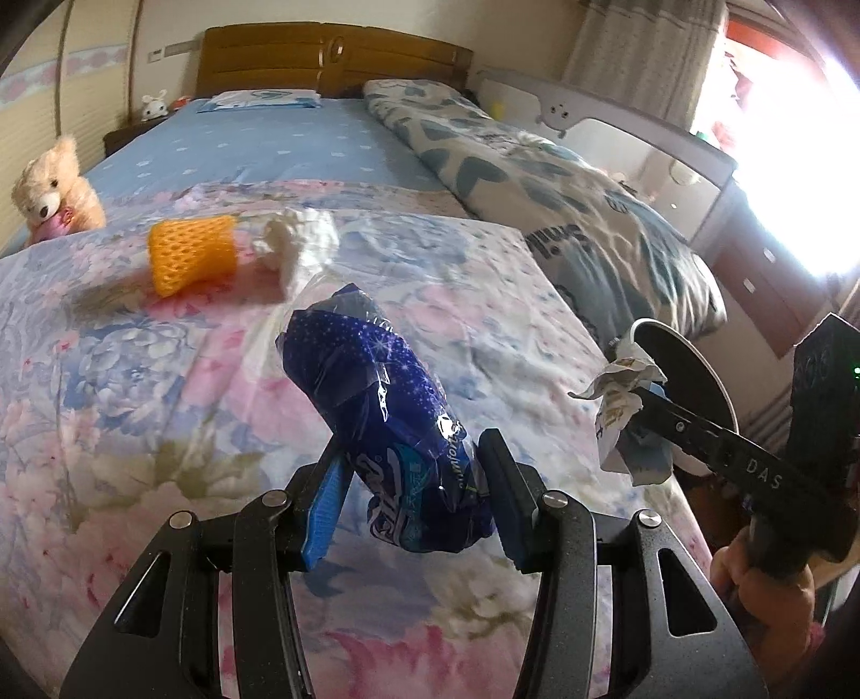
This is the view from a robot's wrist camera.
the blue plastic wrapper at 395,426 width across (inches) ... 1.5
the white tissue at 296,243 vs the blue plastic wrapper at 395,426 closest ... blue plastic wrapper
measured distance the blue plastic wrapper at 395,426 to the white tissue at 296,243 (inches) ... 7.1
